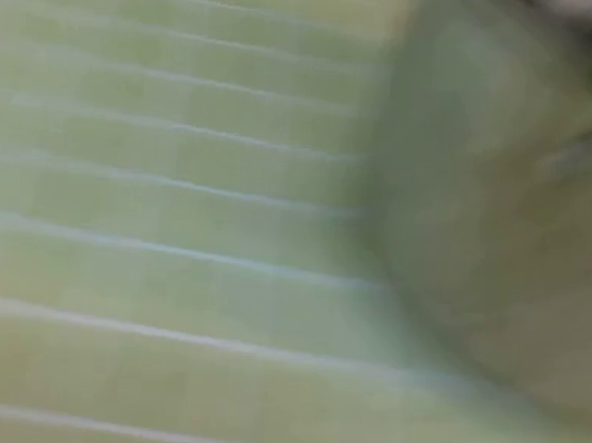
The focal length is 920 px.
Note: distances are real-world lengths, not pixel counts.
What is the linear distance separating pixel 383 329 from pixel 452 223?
2.42 inches

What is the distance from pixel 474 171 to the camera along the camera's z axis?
30.3cm

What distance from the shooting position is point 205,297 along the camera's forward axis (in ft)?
1.17

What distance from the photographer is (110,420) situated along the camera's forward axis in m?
0.30

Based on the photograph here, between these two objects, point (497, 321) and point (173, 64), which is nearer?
point (497, 321)

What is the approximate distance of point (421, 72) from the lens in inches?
12.63

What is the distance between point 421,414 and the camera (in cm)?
33.1

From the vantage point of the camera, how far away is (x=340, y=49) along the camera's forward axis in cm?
53.6

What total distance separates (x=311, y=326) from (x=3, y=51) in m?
0.23

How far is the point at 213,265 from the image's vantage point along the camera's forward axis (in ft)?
1.22

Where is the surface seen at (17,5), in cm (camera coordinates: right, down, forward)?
(-15.1, -11.8, 50.8)

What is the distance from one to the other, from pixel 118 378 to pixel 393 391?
0.321 feet

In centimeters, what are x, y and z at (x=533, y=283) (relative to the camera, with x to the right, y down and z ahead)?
(7.8, 2.0, 30.3)

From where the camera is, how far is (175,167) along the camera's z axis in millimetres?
419

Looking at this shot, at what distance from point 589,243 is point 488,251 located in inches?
1.45

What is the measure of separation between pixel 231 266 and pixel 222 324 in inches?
1.32

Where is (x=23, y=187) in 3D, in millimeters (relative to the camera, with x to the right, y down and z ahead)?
(-112, -14, 388)

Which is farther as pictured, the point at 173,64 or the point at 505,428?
the point at 173,64

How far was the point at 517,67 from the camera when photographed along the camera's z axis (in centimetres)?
27.6

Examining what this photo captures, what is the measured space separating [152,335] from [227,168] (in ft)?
0.37
